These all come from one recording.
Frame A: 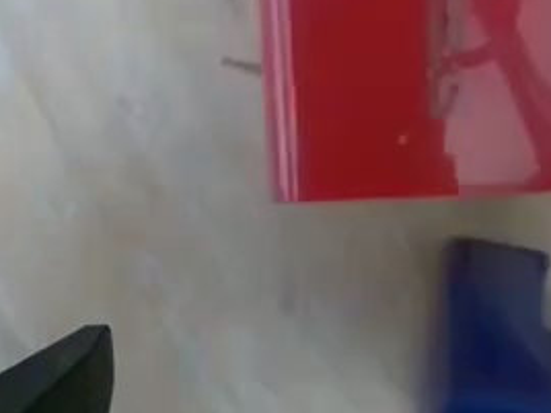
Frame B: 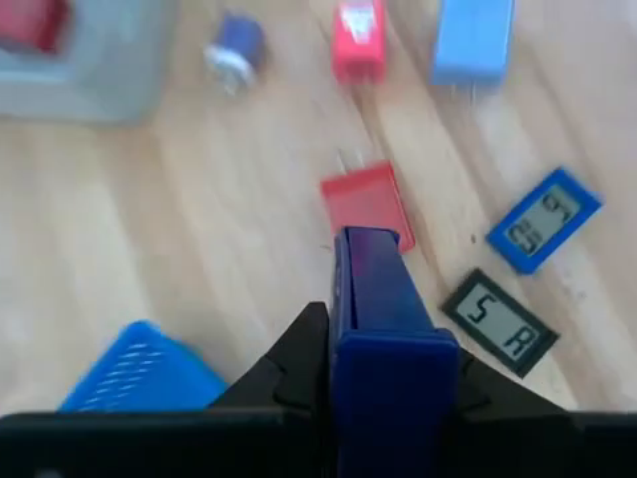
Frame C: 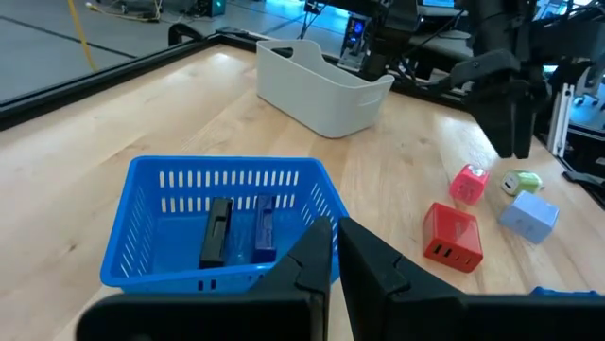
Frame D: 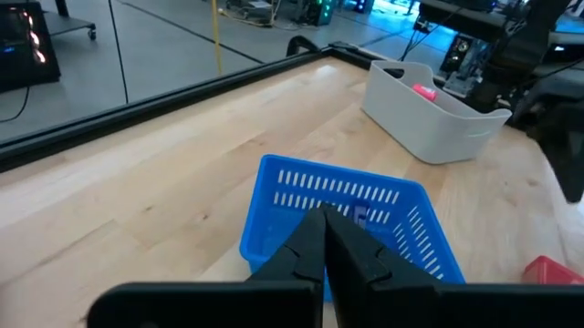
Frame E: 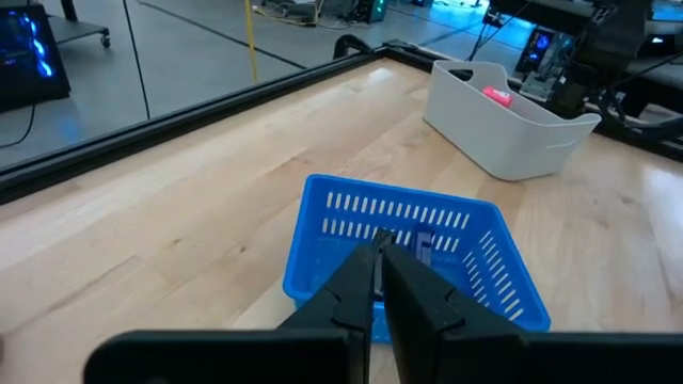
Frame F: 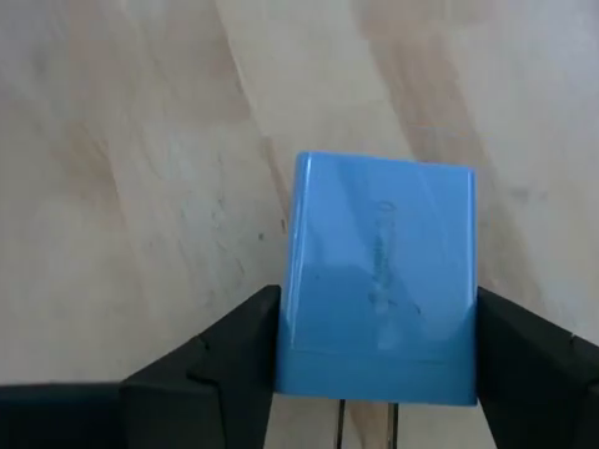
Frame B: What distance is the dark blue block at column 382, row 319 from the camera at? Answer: About 6.7 cm.
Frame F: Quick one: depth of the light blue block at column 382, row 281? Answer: About 9.1 cm.
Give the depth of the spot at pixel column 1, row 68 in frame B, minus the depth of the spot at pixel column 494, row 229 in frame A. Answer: 22.0 cm.
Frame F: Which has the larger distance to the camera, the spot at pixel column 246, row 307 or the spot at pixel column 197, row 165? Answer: The spot at pixel column 197, row 165.
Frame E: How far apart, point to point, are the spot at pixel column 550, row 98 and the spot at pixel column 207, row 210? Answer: About 62.8 cm.
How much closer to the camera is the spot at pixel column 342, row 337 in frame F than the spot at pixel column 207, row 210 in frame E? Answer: 21.5 cm.
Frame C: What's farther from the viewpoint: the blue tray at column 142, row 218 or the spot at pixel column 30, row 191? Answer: The spot at pixel column 30, row 191.
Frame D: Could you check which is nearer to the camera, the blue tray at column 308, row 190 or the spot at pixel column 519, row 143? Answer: The blue tray at column 308, row 190.
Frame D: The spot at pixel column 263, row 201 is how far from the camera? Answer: About 25.2 cm.
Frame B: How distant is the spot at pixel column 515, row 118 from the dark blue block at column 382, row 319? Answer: About 26.9 cm.
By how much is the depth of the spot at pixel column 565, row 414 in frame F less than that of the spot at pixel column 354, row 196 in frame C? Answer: 28.7 cm.
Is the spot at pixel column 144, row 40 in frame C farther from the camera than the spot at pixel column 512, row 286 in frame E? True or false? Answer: True.
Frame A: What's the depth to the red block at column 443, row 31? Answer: About 8.6 cm.
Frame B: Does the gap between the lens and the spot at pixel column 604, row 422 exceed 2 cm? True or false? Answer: True.
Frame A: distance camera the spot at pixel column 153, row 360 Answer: About 12.7 cm.
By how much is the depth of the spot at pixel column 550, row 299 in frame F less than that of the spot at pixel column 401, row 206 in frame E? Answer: 15.7 cm.
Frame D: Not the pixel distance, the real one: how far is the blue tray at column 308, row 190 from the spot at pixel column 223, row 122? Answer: About 19.1 cm.
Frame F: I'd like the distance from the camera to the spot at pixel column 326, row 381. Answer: About 8.6 cm.
